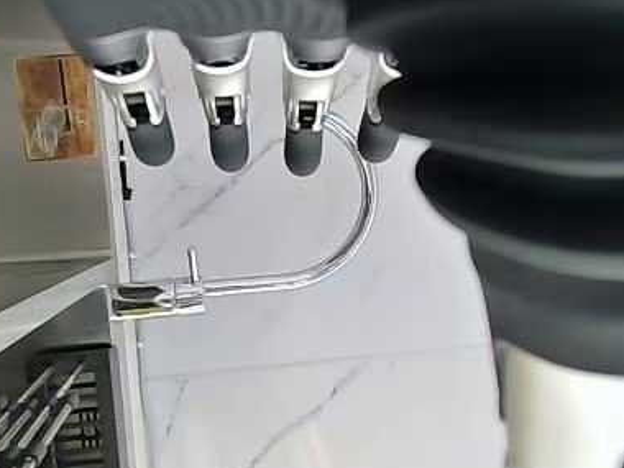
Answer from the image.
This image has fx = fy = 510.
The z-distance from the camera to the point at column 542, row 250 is 6.0 centimetres.
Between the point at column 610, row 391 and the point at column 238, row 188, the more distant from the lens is the point at column 238, row 188.
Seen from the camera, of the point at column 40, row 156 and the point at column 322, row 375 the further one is the point at column 322, row 375.
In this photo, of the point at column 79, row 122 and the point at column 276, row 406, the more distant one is the point at column 276, row 406.
